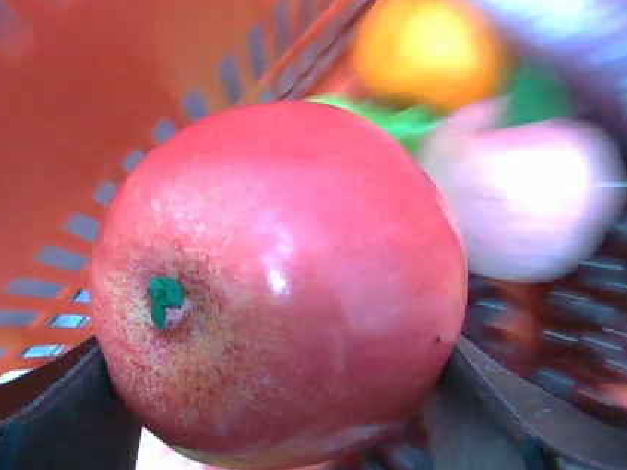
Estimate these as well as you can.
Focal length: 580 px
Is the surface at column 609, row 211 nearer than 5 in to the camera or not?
No.
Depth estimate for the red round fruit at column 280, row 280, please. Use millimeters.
The depth is 96 mm.
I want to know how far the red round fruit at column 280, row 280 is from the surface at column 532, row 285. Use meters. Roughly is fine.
Roughly 0.21 m in a straight line.
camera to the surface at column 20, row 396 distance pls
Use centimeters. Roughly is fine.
9 cm.
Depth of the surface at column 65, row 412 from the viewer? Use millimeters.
It's about 87 mm away.
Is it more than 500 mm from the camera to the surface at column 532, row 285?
No.
